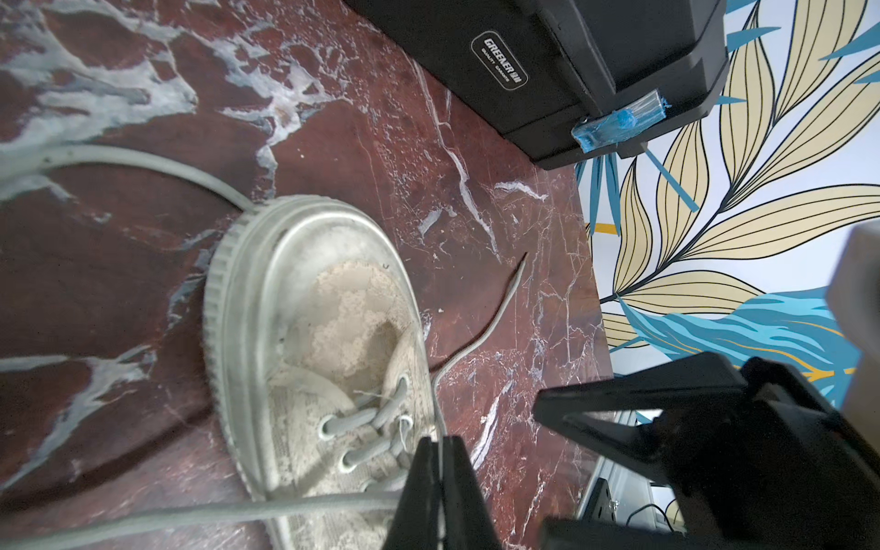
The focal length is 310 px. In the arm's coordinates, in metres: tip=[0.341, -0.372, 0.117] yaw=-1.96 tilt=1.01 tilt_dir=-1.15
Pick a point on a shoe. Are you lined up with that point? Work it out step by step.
Shoe: at (316, 358)
Where the gripper would land if lowered straight down: (355, 421)
Offset right in the picture ≈ -0.012 m
Offset up in the picture ≈ 0.023 m
Picture right, in the arm's axes = (cos(yaw), sin(yaw)) = (cos(-1.96), sin(-1.96)) = (-0.379, -0.925)
Picture up, in the arm's axes = (-sin(yaw), cos(yaw)) = (0.925, -0.379)
Move = offset right · picture right + offset up · picture up = -0.012 · (-0.379, -0.925) + 0.023 · (0.925, -0.379) = (0.026, 0.002) m
Goal = tip + move = (0.341, -0.372) + (0.026, 0.002) = (0.367, -0.370) m
Length of the move = √(0.026² + 0.002²) = 0.026 m
Lined up (within 0.02 m)? 0.026 ≥ 0.02, so no
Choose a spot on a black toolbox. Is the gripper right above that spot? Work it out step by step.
Black toolbox: at (545, 63)
Where the gripper would land if lowered straight down: (355, 421)
Offset right in the picture ≈ 0.127 m
Offset up in the picture ≈ 0.222 m
Picture right, in the arm's axes = (cos(yaw), sin(yaw)) = (cos(-1.96), sin(-1.96)) = (-0.379, -0.925)
Picture up, in the arm's axes = (-sin(yaw), cos(yaw)) = (0.925, -0.379)
Move = offset right · picture right + offset up · picture up = 0.127 · (-0.379, -0.925) + 0.222 · (0.925, -0.379) = (0.157, -0.202) m
Goal = tip + move = (0.341, -0.372) + (0.157, -0.202) = (0.498, -0.574) m
Length of the move = √(0.157² + (-0.202)²) = 0.256 m
Lined up (within 0.02 m)? 0.256 ≥ 0.02, so no
